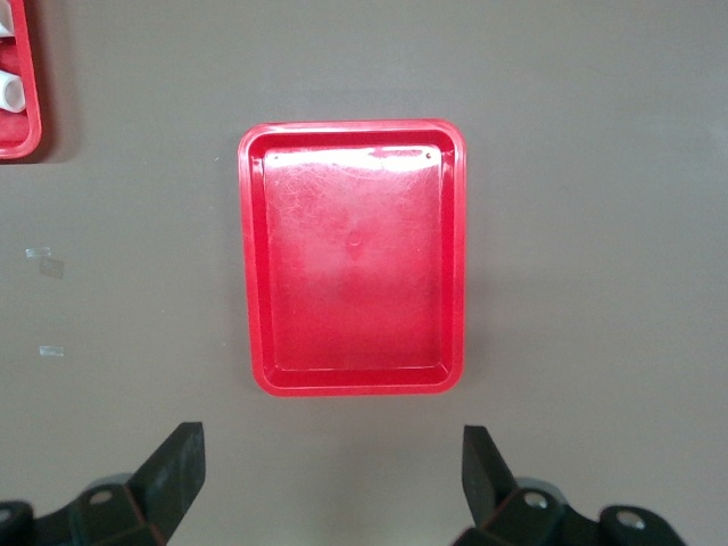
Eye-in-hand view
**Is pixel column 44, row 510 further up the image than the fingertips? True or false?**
false

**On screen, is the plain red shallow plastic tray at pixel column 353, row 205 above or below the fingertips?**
above

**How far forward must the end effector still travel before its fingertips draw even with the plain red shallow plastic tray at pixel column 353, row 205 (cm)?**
39.6 cm

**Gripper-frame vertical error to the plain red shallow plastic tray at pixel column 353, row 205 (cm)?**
up by 10.1 cm

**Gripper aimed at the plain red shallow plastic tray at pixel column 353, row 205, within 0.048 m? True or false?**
false

